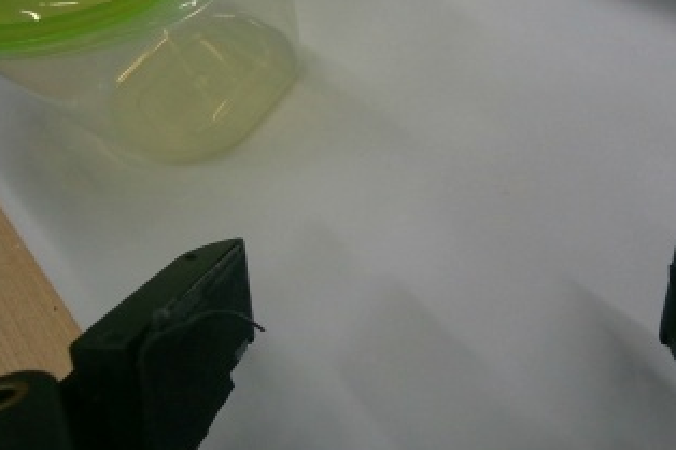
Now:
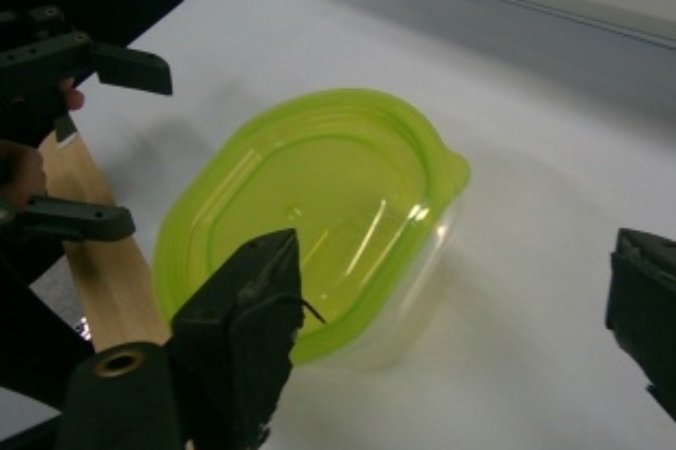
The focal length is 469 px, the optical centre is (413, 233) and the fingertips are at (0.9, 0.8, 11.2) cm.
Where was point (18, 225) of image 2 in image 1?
out of view
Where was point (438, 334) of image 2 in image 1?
[279, 126]
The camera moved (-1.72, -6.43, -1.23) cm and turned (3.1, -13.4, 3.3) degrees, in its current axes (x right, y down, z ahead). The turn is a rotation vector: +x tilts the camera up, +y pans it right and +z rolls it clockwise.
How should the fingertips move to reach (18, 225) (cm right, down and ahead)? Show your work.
In image 1: out of view, so can't triangulate
Estimated depth ~ 20.2 cm
Right of the camera ~ -17.2 cm
Down from the camera ~ -0.4 cm
Offset = (right, down, depth) - fingertips = (-17.2, -0.4, 20.2) - (0.9, 0.8, 11.2) = (-18.1, -1.2, 9.0) cm
If I closed now, would that point be between the fingertips? no
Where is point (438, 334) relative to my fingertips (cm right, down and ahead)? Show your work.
In image 1: (279, 126)
Lens distortion: small
With the camera's turn undone = (279, 126) rotated by (-3.1, 13.4, -3.3) degrees = (388, 160)
Disparity in y = 160 - 334 = -174 px
Pixels from centre = 160 - 233 = -73 px
Depth = (focal length * move down - pixels from centre * move ahead) / disparity = (469 * (-6.43) - (-73) * (-1.23)) / (-174) = (-3015.67 - 89.79) / (-174) = -3105.46 / (-174) = 17.8 cm
Right of the camera = (x - centre x) * depth / focal length = (438 - 413) * 17.8 / 469 = 0.9 cm
Down from the camera = (y - centre y) * depth / focal length = (334 - 233) * 17.8 / 469 = 3.8 cm
Offset = (right, down, depth) - fingertips = (0.9, 3.8, 17.8) - (0.9, 0.8, 11.2) = (0.0, 3.0, 6.6) cm
If I closed now, would that point be between the fingertips? no
